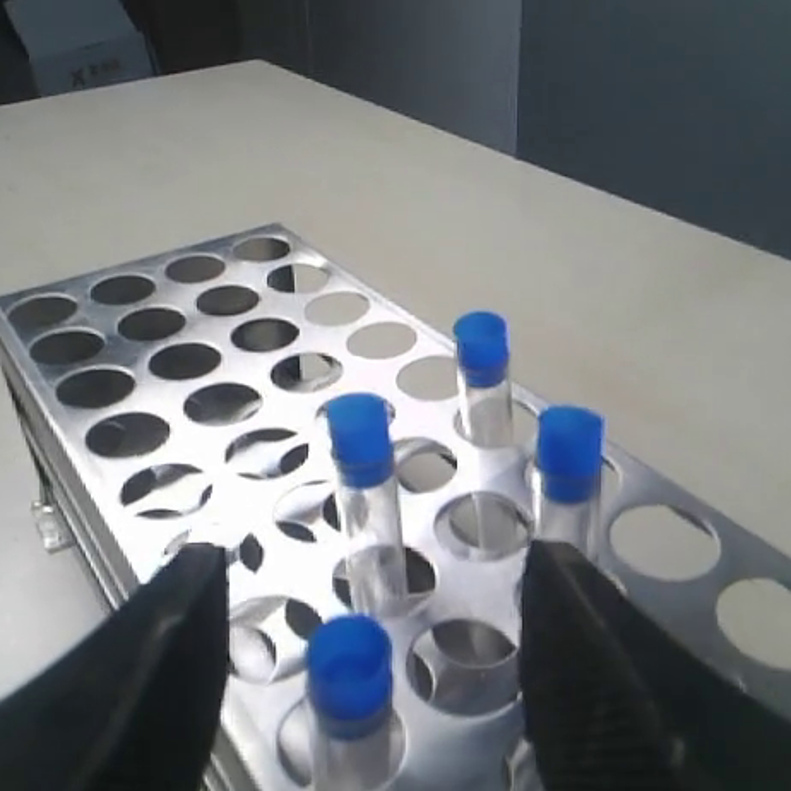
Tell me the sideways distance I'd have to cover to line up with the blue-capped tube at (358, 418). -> left: 0.3 cm
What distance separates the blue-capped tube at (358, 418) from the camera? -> 15.6 cm
